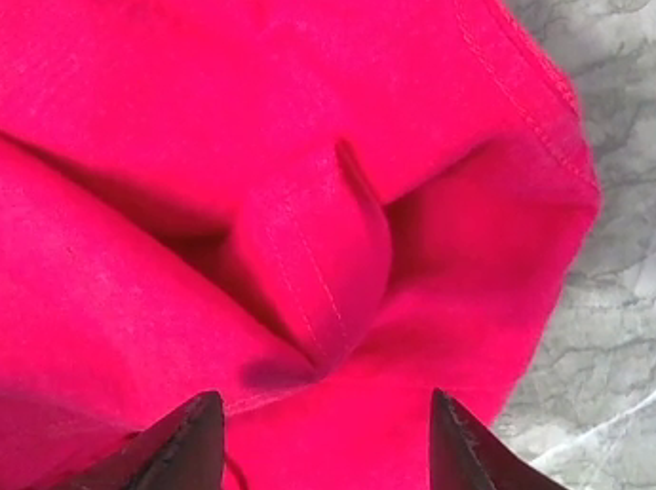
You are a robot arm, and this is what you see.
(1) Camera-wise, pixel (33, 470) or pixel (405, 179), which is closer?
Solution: pixel (405, 179)
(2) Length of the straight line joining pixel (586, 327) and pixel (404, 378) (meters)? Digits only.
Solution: 0.048
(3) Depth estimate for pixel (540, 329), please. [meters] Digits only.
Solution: 0.179
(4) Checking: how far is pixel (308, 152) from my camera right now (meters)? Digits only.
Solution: 0.171
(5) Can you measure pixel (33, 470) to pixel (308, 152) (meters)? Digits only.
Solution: 0.121
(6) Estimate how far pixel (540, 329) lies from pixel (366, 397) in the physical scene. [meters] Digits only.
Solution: 0.049
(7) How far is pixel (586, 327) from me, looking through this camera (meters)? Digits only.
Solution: 0.183
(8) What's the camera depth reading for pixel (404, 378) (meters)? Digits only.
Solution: 0.191
